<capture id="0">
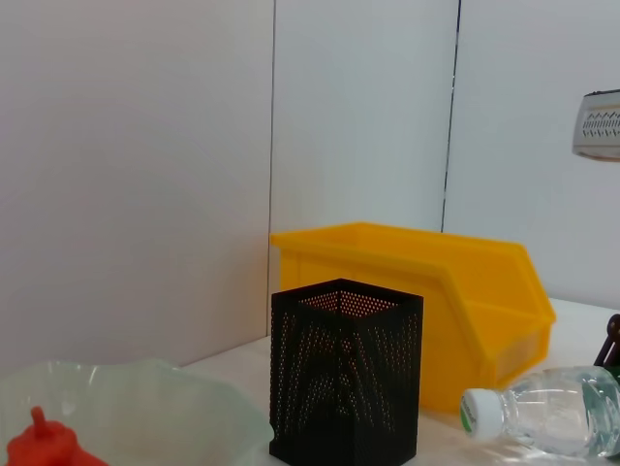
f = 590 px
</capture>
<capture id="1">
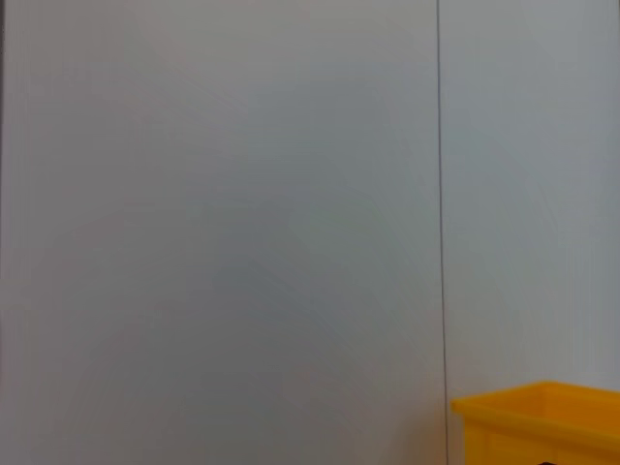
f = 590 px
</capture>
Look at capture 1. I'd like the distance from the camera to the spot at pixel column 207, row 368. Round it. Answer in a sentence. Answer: The spot at pixel column 207, row 368 has a depth from the camera of 16 inches.
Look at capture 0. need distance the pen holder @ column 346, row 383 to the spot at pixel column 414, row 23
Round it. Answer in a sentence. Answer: The pen holder @ column 346, row 383 and the spot at pixel column 414, row 23 are 23 inches apart.
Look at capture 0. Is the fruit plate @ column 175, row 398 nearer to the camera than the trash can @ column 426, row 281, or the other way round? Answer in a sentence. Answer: Comparing the trash can @ column 426, row 281 and the fruit plate @ column 175, row 398, the smaller distance from the camera belongs to the fruit plate.
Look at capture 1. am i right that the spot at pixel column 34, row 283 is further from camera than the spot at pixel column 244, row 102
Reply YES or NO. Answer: NO
